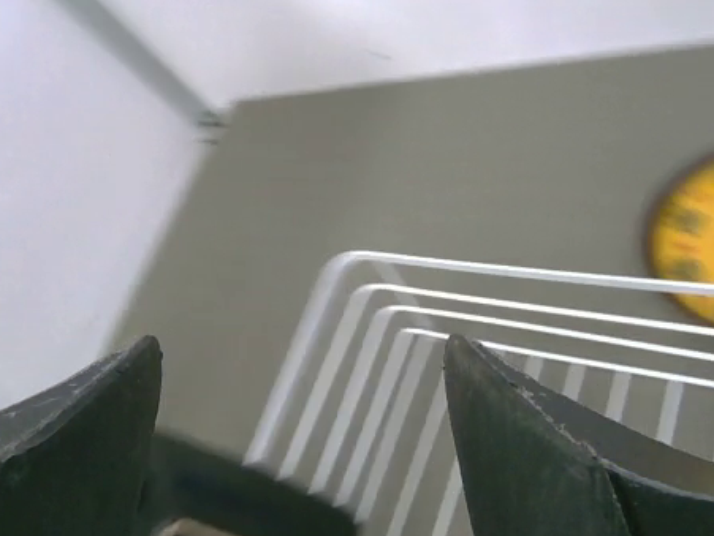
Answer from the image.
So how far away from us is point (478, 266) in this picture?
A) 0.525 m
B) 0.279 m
A

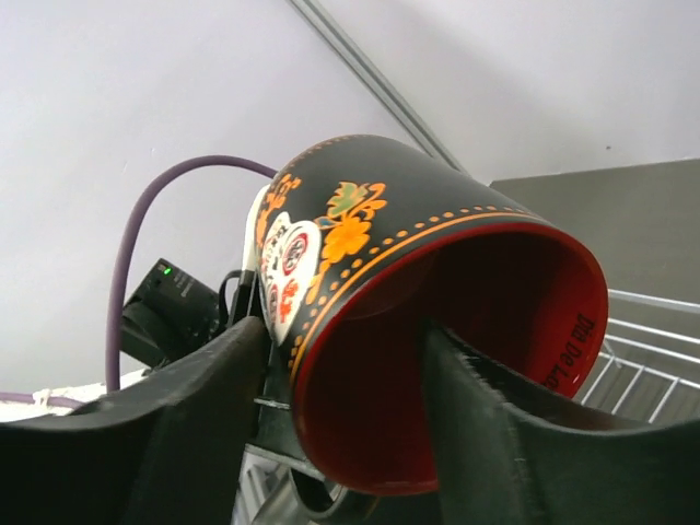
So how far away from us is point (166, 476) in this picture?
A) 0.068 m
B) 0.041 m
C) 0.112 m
A

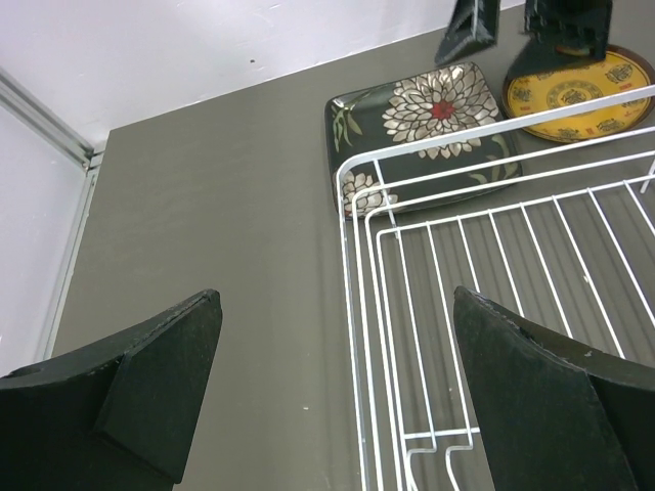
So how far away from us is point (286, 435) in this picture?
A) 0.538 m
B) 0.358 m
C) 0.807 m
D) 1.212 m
B

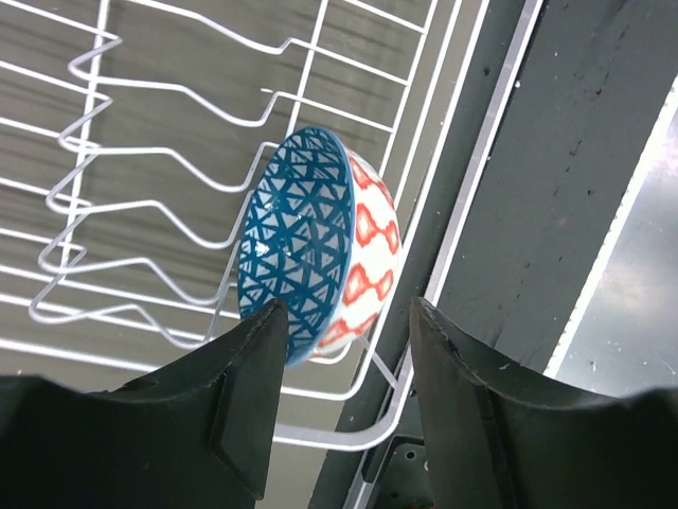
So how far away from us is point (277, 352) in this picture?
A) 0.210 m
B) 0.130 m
B

